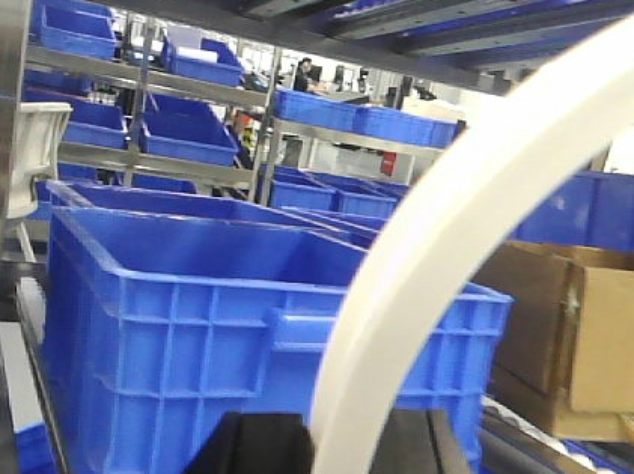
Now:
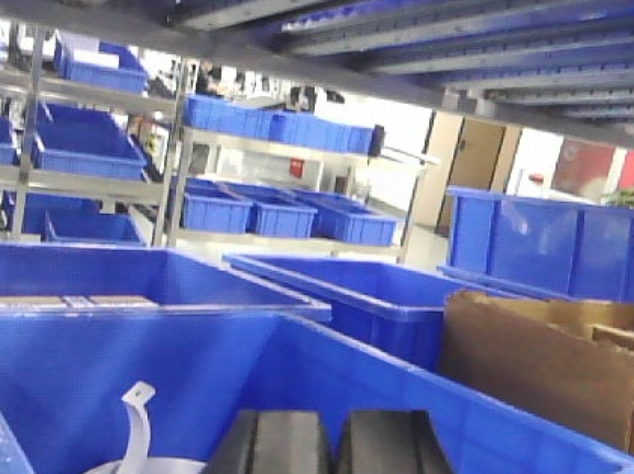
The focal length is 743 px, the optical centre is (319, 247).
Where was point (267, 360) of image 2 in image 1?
[291, 265]
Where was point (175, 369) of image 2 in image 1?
[221, 265]
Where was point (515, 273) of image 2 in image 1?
[538, 233]
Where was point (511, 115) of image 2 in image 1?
hidden
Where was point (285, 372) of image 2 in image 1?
[303, 272]
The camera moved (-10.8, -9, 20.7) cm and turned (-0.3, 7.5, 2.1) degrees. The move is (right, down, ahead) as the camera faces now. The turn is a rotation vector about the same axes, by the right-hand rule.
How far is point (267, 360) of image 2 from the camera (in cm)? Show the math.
In image 1: (291, 265)
Lens distortion: small
With the camera's turn undone = (291, 265) rotated by (0.3, -7.5, -2.1) degrees = (193, 264)
Parallax in y = 264 − 360 = -96 px
Pixels from centre = 264 − 247 = 17 px
Depth = (focal length × move down − pixels from centre × move ahead) ÷ parallax = (743 × (-9) − 17 × 20.7) ÷ (-96) = (-6687 − 351.9) ÷ (-96) = -7038.9 ÷ (-96) = 73.3 cm
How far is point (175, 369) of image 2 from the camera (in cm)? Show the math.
In image 1: (221, 265)
Lens distortion: small
With the camera's turn undone = (221, 265) rotated by (0.3, -7.5, -2.1) degrees = (120, 267)
Parallax in y = 267 − 369 = -102 px
Pixels from centre = 267 − 247 = 20 px
Depth = (focal length × move down − pixels from centre × move ahead) ÷ parallax = (743 × (-9) − 20 × 20.7) ÷ (-102) = (-6687 − 414) ÷ (-102) = -7101 ÷ (-102) = 69.6 cm
